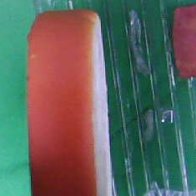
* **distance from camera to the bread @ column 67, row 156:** 4.4 in
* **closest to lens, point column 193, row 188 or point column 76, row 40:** point column 76, row 40
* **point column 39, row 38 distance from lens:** 4.6 in
